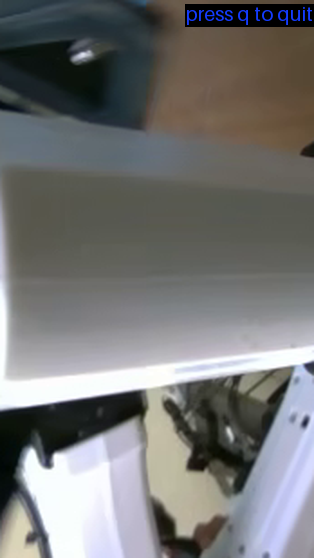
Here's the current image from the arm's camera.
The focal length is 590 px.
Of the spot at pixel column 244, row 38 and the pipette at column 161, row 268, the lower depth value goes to the pipette at column 161, row 268.
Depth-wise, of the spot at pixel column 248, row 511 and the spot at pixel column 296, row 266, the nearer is the spot at pixel column 296, row 266.
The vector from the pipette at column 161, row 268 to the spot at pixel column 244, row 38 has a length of 55.7 cm.
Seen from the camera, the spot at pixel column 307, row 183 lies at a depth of 6.6 cm.
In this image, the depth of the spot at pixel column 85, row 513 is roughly 29.2 cm.
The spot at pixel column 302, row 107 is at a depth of 55.6 cm.
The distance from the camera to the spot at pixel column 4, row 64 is 14.7 cm.
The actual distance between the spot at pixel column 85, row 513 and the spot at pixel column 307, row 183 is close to 26.4 cm.
